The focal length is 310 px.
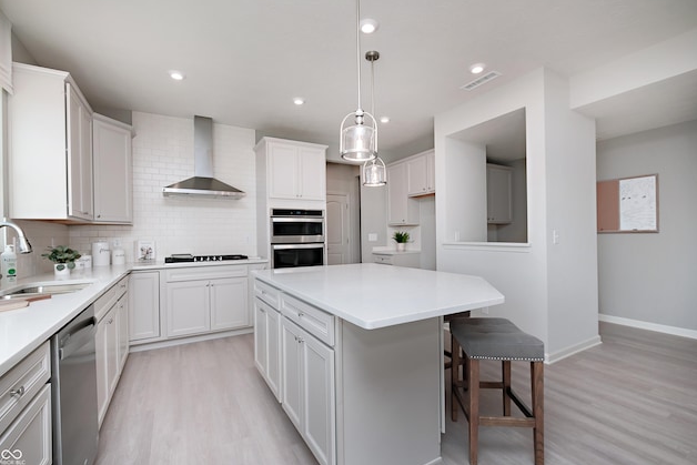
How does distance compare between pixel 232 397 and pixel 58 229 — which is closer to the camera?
pixel 232 397

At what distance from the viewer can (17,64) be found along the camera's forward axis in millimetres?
2160

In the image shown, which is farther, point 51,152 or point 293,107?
point 293,107

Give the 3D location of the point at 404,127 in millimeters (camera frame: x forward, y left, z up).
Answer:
(4516, -802, 1514)

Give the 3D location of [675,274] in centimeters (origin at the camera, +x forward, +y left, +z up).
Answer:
(358, -371, -48)

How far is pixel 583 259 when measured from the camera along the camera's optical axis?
3.24 m

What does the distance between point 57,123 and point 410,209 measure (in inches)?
169

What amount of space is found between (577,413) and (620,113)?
2.95 meters

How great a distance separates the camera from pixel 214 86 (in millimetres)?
3161

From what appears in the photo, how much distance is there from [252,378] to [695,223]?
4847mm

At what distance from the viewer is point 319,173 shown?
431 centimetres

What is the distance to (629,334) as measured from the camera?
11.8 feet

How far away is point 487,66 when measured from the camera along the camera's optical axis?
2866mm

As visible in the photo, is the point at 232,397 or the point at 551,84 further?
the point at 551,84

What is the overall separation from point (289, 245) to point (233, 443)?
2473 mm

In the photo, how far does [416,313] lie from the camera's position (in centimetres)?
120

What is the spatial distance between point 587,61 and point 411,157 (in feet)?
8.11

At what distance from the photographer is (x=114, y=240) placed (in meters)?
3.60

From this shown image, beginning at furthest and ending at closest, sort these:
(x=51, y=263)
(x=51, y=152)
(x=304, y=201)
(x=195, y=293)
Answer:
(x=304, y=201) → (x=195, y=293) → (x=51, y=263) → (x=51, y=152)

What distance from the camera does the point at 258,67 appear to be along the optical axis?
2.84m

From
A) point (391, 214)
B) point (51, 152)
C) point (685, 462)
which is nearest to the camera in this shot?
point (685, 462)

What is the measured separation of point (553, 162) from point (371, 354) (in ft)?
8.77

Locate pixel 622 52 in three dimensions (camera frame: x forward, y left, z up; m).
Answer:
(2.67, -2.31, 1.52)
